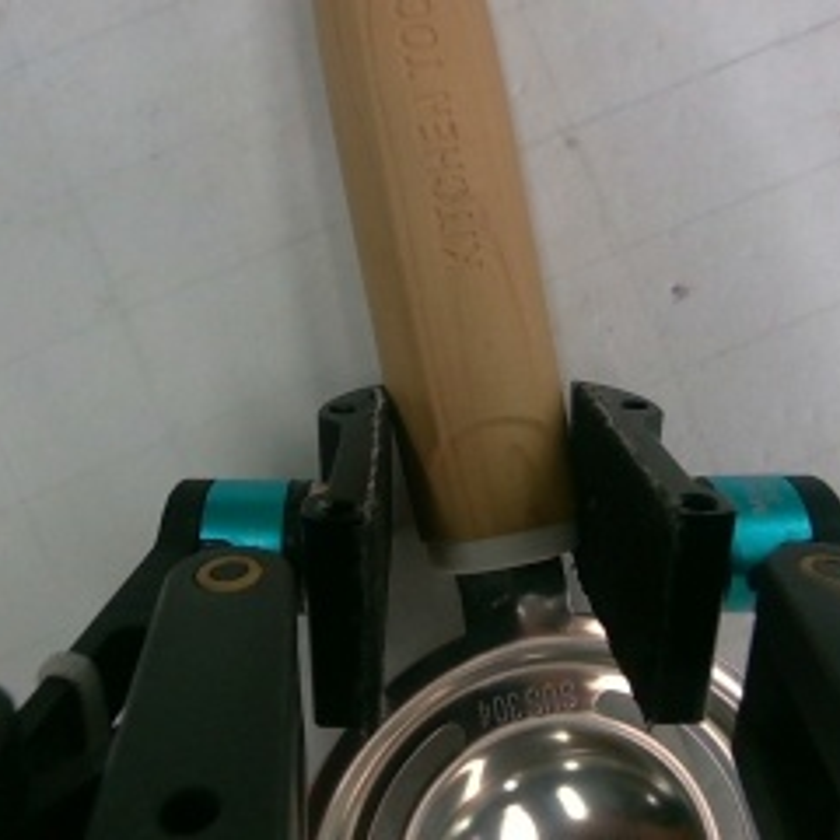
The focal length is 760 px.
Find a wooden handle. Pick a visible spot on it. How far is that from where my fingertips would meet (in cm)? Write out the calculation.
Where the fingertips would meet: pixel (461, 463), depth ≈ 11.2 cm
Wooden handle: pixel (421, 113), depth ≈ 8.4 cm
Ahead = object depth − fingertip depth = 8.4 − 11.2 = -2.8 cm
Right of the fingertips ≈ -0.7 cm
Down from the fingertips ≈ -4.0 cm
Distance = √(ahead² + right² + down²) = √((-2.8)² + (-0.7)² + (-4.0)²) = 4.9 cm
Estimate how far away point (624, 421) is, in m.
0.081
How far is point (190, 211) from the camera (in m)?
0.111
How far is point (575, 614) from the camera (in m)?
0.090
